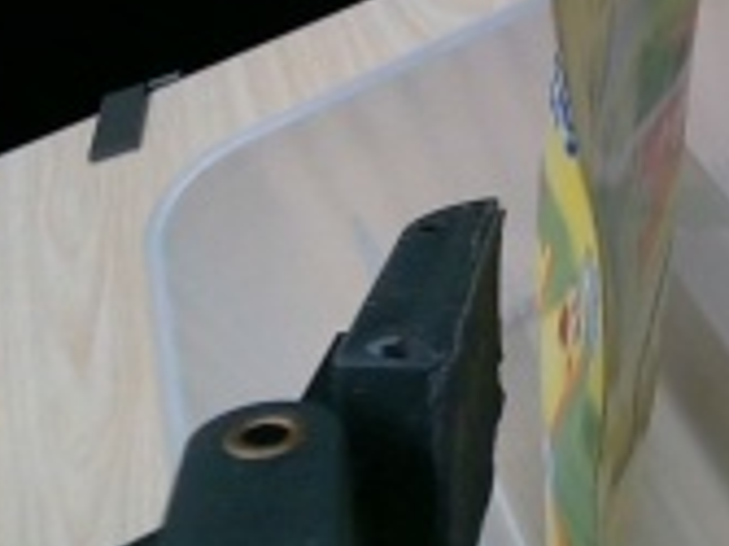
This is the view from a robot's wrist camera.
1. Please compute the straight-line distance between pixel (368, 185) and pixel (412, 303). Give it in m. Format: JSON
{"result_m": 0.190}
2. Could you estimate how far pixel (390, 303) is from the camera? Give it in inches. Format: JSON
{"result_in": 3.2}
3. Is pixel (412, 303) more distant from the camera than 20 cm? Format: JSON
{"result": false}
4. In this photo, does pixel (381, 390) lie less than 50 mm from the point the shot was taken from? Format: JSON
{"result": false}
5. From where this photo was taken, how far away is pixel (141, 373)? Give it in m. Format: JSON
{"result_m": 0.337}
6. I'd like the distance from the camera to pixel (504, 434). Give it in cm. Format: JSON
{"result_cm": 26.6}
